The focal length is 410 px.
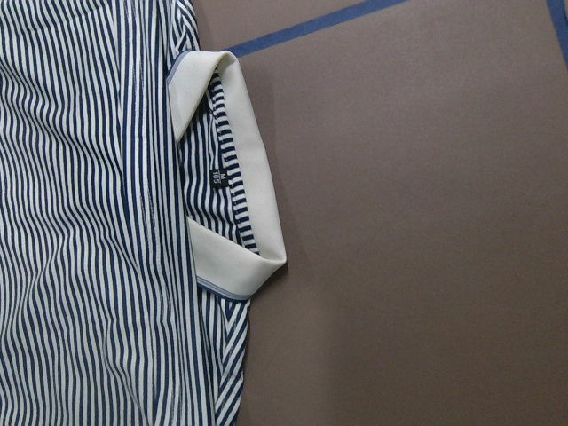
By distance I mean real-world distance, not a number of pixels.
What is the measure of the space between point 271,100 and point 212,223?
3.96 inches

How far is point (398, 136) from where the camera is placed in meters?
0.279

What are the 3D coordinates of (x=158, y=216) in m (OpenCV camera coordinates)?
(-0.094, 0.004, 0.306)

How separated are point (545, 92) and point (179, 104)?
251 mm

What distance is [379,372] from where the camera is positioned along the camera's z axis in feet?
0.884

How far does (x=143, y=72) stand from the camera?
1.058 ft

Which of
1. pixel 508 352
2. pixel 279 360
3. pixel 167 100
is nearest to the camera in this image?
pixel 508 352

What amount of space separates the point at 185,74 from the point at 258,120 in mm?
66

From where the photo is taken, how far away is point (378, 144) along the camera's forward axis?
281 mm

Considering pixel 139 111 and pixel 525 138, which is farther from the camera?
pixel 139 111

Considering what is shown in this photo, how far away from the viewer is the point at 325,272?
28.3cm

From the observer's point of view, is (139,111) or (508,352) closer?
(508,352)

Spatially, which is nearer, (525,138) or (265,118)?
(525,138)

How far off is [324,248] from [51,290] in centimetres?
22.3

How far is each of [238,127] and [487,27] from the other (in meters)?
0.181

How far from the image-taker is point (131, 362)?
0.306 meters

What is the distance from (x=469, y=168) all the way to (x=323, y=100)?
10.9cm

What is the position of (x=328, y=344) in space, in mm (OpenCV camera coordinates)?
(30, 90, 279)

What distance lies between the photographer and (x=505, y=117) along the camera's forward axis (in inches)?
10.39

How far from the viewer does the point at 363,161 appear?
0.928ft

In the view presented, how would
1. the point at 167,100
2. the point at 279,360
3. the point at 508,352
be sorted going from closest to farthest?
the point at 508,352
the point at 279,360
the point at 167,100

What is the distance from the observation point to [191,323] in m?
0.290

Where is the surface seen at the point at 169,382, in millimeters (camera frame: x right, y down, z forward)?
(-84, 124, 298)
